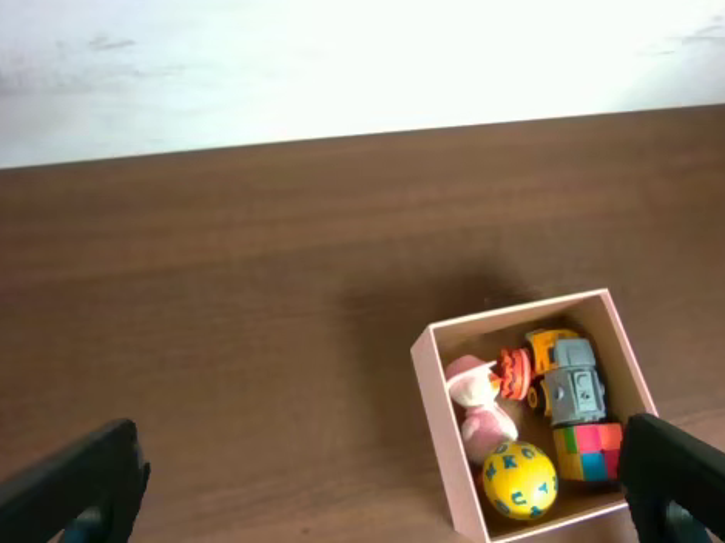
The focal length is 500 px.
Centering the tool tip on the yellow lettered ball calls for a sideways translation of 0.11 meters to the right.
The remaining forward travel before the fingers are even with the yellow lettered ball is 0.24 meters.
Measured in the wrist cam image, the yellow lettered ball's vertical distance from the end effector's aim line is 0.27 meters down.
